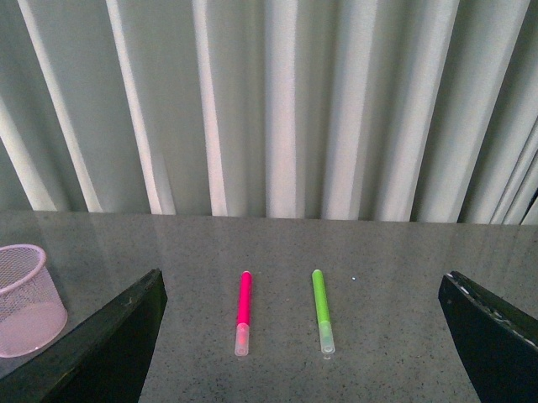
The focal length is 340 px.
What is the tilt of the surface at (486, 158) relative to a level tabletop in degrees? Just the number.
84
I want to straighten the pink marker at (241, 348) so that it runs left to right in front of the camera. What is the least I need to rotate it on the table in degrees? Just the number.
89
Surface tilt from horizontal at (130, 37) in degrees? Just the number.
87
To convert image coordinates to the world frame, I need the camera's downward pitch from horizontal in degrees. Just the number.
27
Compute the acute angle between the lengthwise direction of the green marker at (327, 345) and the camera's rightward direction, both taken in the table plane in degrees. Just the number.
89
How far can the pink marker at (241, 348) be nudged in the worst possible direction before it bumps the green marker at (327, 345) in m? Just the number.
0.09
